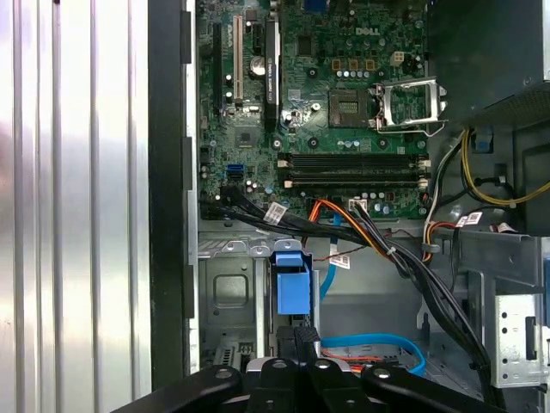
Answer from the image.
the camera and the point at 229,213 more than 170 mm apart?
Yes
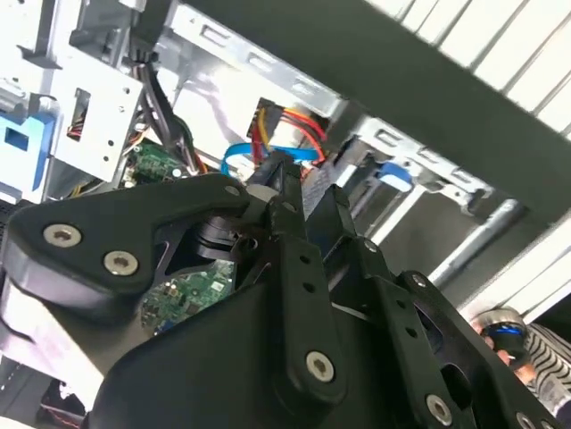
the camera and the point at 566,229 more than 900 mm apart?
No
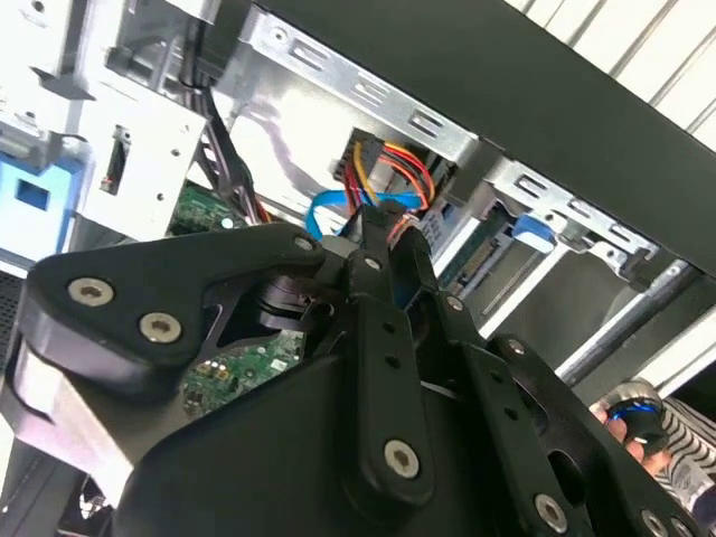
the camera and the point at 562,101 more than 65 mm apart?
Yes
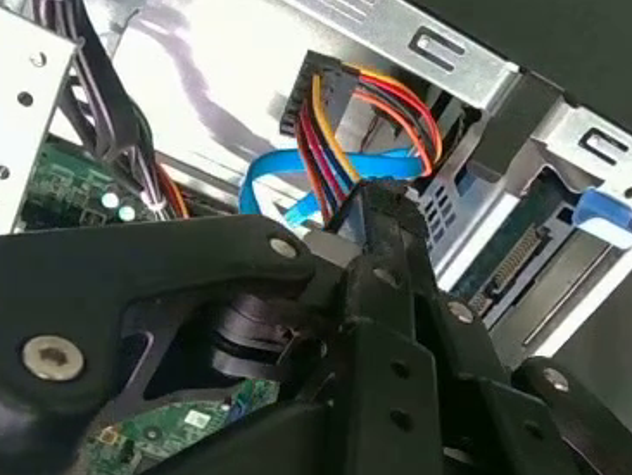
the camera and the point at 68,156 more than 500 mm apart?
No
